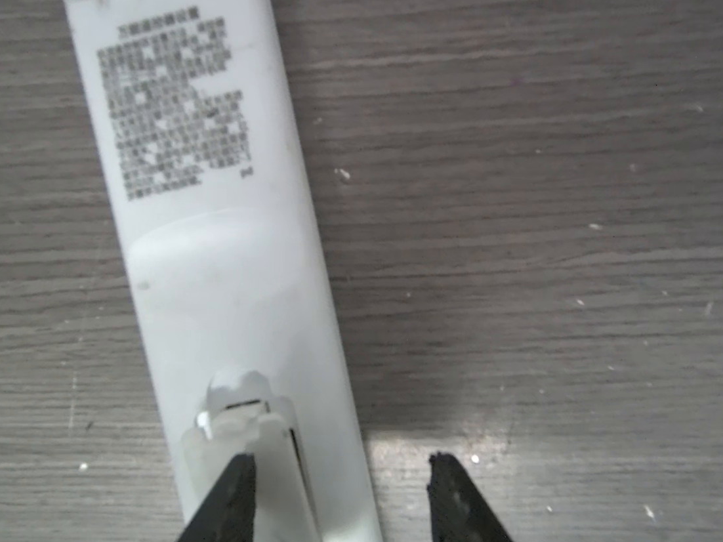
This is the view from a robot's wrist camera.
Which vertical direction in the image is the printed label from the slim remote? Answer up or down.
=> up
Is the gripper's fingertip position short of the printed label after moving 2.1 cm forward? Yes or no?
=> yes
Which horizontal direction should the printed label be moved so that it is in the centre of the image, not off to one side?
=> right
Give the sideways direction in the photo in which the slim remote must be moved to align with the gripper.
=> right
